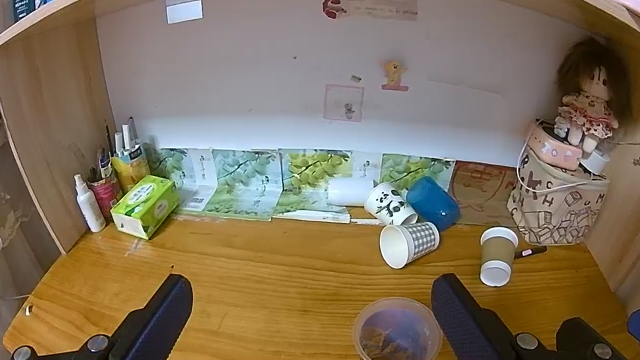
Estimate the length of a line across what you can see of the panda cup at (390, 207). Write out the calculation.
Actual span ≈ 6.0 cm
Edges: (379, 220), (402, 196)
Span in pixels = √((402 - 379)² + (220 - 196)²) = 33 px
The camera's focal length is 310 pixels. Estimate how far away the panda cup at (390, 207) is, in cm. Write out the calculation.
Distance = focal length · actual span / span in pixels = 310 · 6.0 / 33 = 56.4 cm
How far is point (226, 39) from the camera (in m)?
0.514
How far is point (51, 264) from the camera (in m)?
0.473
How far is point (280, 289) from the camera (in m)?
0.455
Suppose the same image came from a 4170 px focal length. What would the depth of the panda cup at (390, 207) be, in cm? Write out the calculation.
Distance = focal length · actual span / span in pixels = 4170 · 6.0 / 33 = 758.2 cm
